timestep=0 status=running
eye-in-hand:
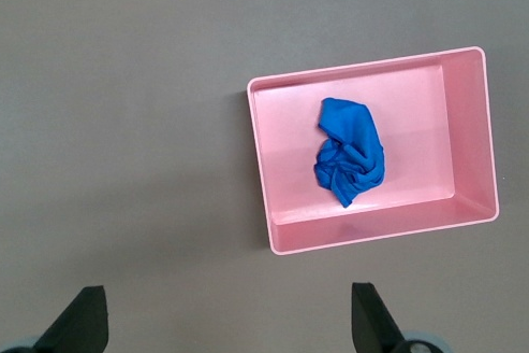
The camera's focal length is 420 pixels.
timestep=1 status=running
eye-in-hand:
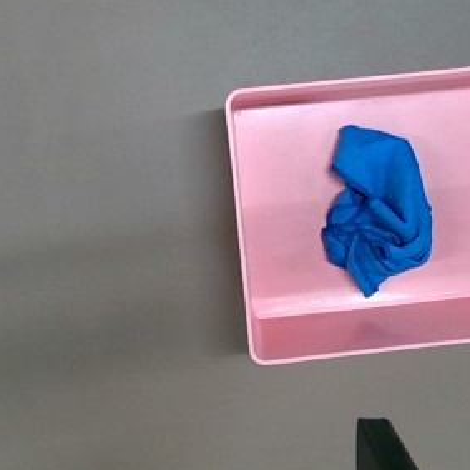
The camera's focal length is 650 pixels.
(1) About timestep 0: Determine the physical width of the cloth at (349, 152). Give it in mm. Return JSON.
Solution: {"result_mm": 97}
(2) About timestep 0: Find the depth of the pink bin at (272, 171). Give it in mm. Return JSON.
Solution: {"result_mm": 651}
